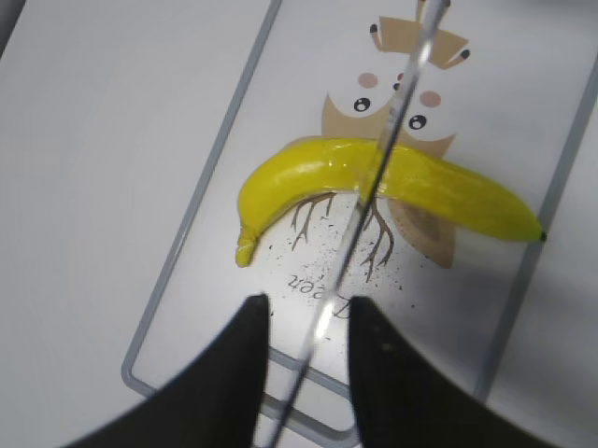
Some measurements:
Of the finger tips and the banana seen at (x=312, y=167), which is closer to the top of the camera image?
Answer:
the banana seen at (x=312, y=167)
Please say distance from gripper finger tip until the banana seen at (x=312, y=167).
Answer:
6.6 in
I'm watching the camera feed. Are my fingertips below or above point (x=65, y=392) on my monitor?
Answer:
above
